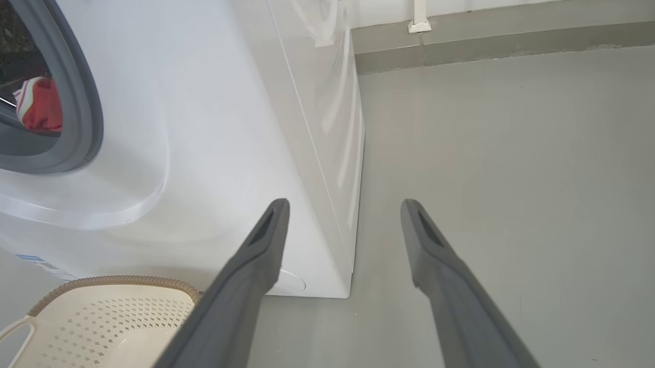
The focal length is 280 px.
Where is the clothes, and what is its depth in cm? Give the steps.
Pixel: (41, 108)
Endpoints: (34, 78), (41, 132)
Apparent size = sqrt((41 - 34)^2 + (132 - 78)^2) = 54 px
Real size ≈ 6.2 cm
Distance = focal length * real size / apparent size = 280 * 6.2 / 54 = 32.1 cm
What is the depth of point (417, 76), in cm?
87.2
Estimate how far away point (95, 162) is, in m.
0.271
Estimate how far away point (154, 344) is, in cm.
41.9
